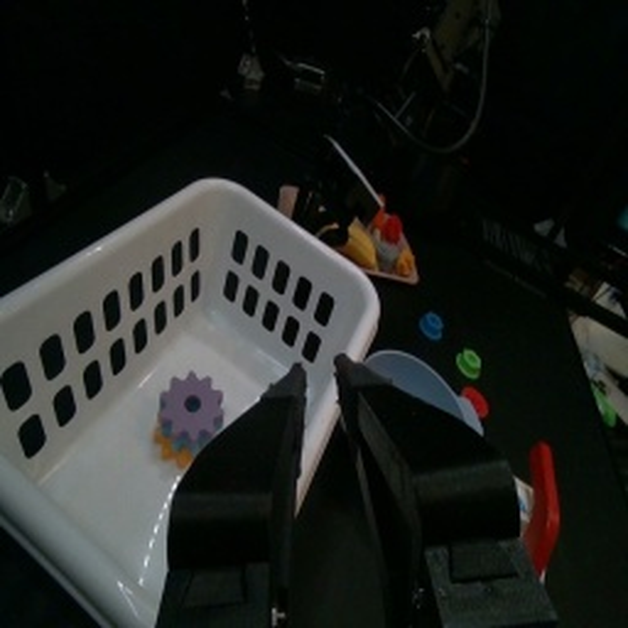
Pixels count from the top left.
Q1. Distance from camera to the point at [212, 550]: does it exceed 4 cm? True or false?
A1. true

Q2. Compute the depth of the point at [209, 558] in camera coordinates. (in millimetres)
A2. 62

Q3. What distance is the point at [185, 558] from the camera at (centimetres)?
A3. 6.2

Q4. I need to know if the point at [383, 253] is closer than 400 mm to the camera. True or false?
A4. false

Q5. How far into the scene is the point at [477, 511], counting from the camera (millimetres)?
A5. 62

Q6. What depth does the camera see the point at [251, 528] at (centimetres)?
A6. 6.2

